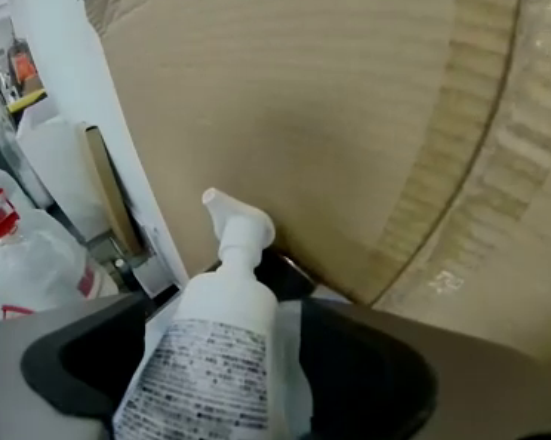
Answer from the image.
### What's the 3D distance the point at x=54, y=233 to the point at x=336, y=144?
About 67.4 centimeters.

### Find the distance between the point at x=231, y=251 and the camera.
That's 9.7 centimeters.

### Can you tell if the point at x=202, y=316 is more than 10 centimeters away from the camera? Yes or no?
no

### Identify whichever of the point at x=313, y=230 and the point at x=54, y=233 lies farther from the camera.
I'd go with the point at x=54, y=233.

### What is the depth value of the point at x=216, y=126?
Its depth is about 12.0 centimeters.

